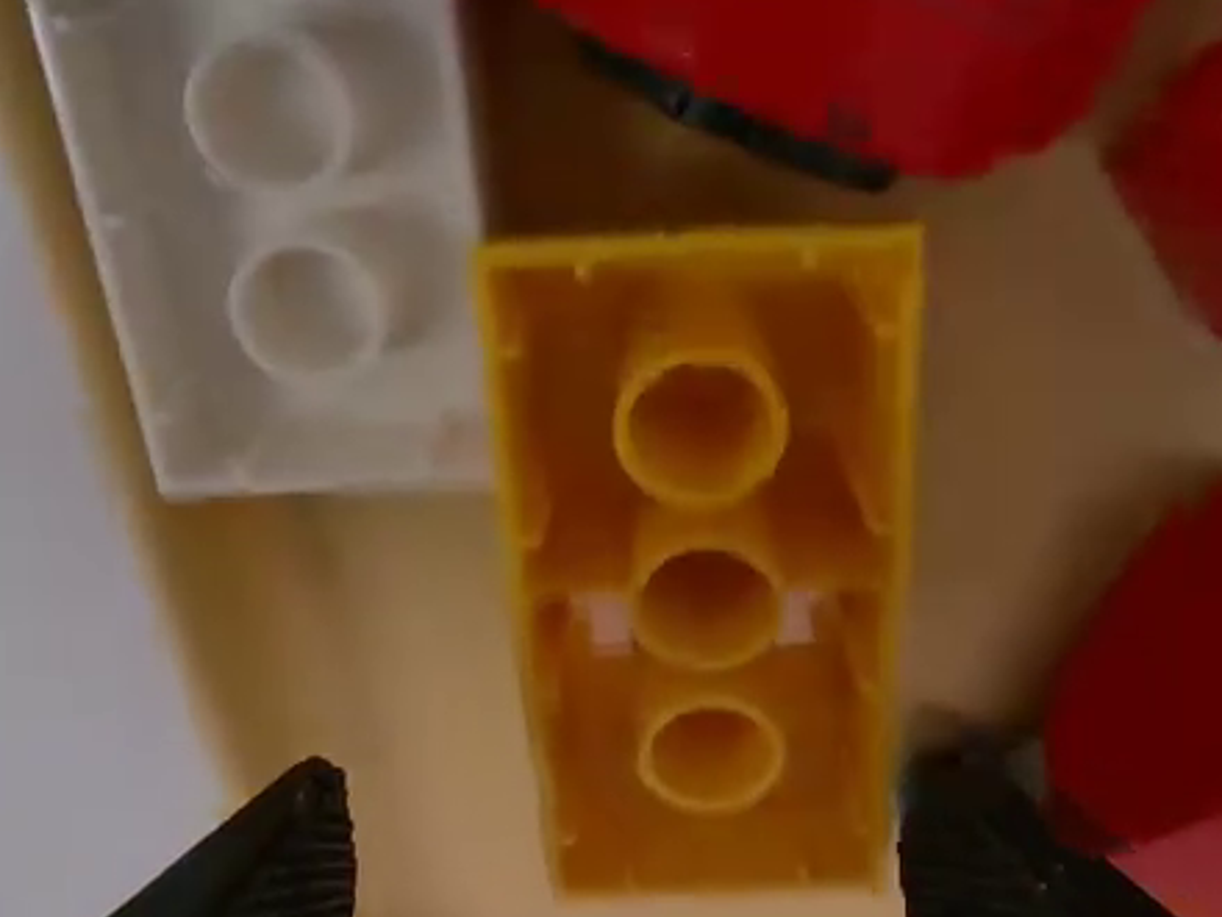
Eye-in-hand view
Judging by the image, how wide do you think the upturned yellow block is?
1.2 inches

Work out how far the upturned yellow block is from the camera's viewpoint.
3.5 inches

